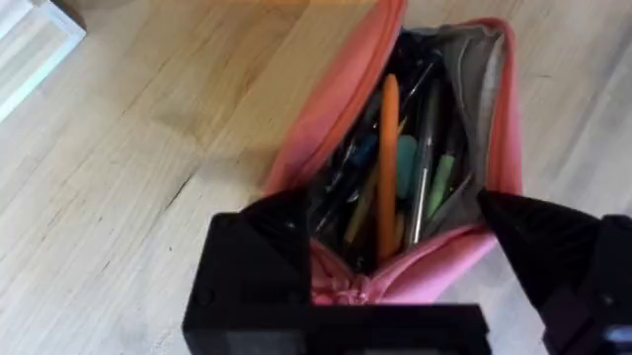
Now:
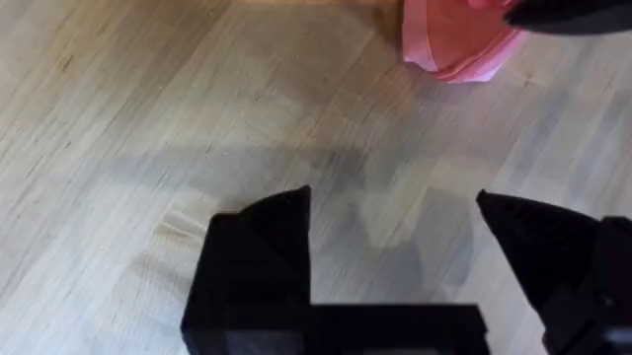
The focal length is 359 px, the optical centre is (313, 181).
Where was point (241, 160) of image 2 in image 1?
out of view
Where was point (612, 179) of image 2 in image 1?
out of view
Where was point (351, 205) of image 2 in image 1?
out of view
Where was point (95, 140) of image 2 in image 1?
out of view
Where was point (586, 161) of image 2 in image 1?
out of view
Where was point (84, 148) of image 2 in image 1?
out of view
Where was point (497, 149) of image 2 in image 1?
out of view
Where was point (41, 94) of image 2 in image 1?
out of view
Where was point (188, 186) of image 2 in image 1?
out of view
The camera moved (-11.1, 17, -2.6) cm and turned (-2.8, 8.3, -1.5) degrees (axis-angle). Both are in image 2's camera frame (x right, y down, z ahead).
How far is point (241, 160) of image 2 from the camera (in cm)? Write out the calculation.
In image 1: out of view, so can't triangulate
Depth ≈ 23.9 cm
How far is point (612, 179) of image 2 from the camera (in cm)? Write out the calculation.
In image 1: out of view, so can't triangulate
Depth ≈ 29.4 cm
